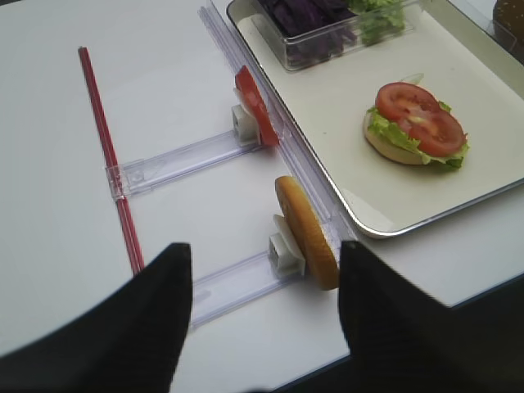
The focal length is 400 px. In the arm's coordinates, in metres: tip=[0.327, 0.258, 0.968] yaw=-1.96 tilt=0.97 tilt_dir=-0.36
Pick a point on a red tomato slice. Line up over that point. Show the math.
Red tomato slice: at (399, 98)
Where the gripper would land: (273, 377)
Error right in the picture ≈ 0.129 m
Error up in the picture ≈ 0.242 m
Picture right, in the arm's axes = (cos(yaw), sin(yaw)) = (cos(-1.96), sin(-1.96)) = (-0.379, -0.925)
Picture up, in the arm's axes = (-sin(yaw), cos(yaw)) = (0.925, -0.379)
Move = error right · picture right + error up · picture up = 0.129 · (-0.379, -0.925) + 0.242 · (0.925, -0.379) = (0.175, -0.211) m
Target = tip + move = (0.327, 0.258) + (0.175, -0.211) = (0.502, 0.047) m
Distance to move = √(0.175² + (-0.211)²) = 0.274 m
Lined up before moving (within 0.02 m)? 0.274 ≥ 0.02, so no
